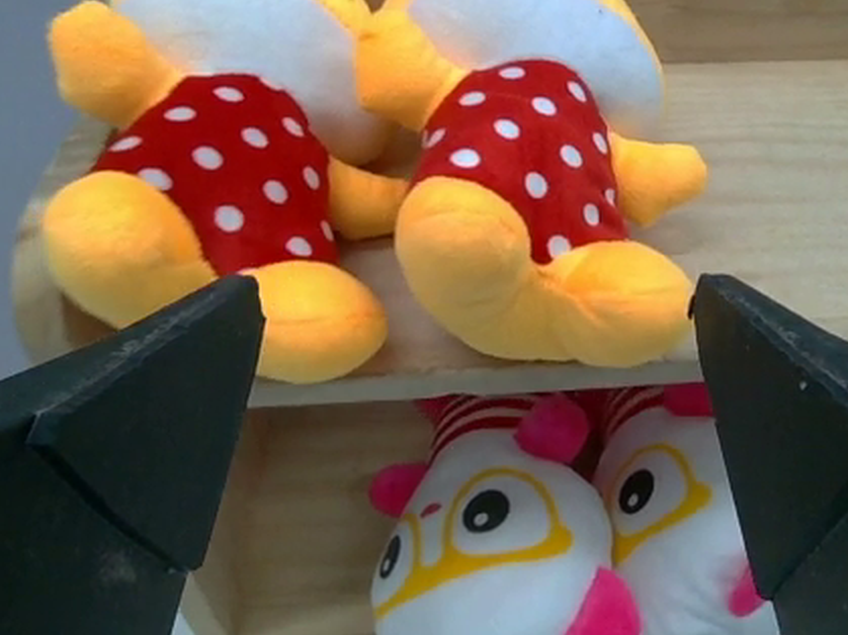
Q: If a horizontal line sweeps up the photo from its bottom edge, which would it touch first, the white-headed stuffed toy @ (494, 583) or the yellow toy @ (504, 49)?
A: the white-headed stuffed toy
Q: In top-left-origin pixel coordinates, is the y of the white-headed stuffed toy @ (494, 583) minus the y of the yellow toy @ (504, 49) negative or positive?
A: positive
